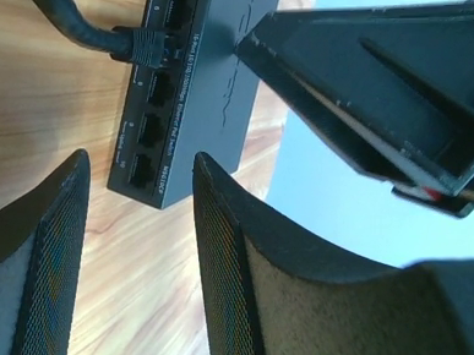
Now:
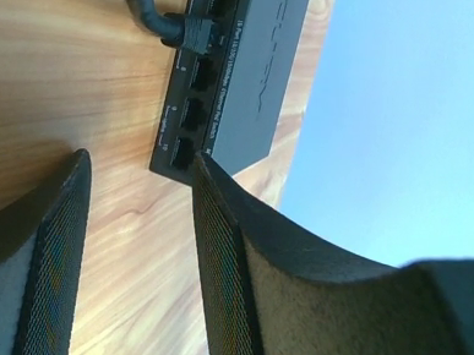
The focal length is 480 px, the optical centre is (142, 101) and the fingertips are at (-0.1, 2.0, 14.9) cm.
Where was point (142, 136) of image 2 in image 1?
[97, 153]
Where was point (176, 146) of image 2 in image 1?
[134, 163]
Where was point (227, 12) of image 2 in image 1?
[183, 25]
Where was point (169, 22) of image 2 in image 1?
[115, 37]
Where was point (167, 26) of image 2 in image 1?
[110, 41]
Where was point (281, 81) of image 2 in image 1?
[247, 95]
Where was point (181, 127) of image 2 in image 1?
[139, 144]
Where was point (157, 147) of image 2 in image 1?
[114, 164]
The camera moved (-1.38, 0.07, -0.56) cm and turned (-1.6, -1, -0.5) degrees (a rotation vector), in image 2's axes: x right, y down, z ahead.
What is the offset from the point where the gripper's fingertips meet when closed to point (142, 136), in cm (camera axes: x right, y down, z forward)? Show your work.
Same point in image 1: (97, 153)
Lens distortion: small
Without the rotation = (97, 153) rotated by (1.6, 1, 0.5) degrees = (105, 139)
Disparity in x = 105 - 142 = -37 px
Pixels from centre = 105 - 142 = -37 px
Depth = (focal length * move right - pixels from centre * move ahead) / disparity = (480 * (-1.38) - (-37) * (-0.56)) / (-37) = (-662.4 - 20.72) / (-37) = -683.12 / (-37) = 18.5 cm
Right of the camera = (x - centre x) * depth / focal length = (142 - 142) * 18.5 / 480 = 0.0 cm
Down from the camera = (y - centre y) * depth / focal length = (136 - 101) * 18.5 / 480 = 1.3 cm
Offset = (right, down, depth) - fingertips = (0.0, 1.3, 18.5) - (-0.1, 2.0, 14.9) = (0.1, -0.7, 3.6) cm
Would the fingertips close on that exact spot? no
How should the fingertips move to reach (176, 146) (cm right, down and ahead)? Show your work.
Same point in image 1: (134, 163)
Lens distortion: small
Without the rotation = (134, 163) rotated by (1.6, 1, 0.5) degrees = (142, 149)
Disparity in x = 142 - 176 = -34 px
Pixels from centre = 142 - 142 = 0 px
Depth = (focal length * move right - pixels from centre * move ahead) / disparity = (480 * (-1.38) - 0 * (-0.56)) / (-34) = (-662.4 - 0) / (-34) = -662.4 / (-34) = 19.5 cm
Right of the camera = (x - centre x) * depth / focal length = (176 - 142) * 19.5 / 480 = 1.4 cm
Down from the camera = (y - centre y) * depth / focal length = (146 - 101) * 19.5 / 480 = 1.8 cm
Offset = (right, down, depth) - fingertips = (1.4, 1.8, 19.5) - (-0.1, 2.0, 14.9) = (1.5, -0.2, 4.6) cm
Would the fingertips close on that exact spot? no
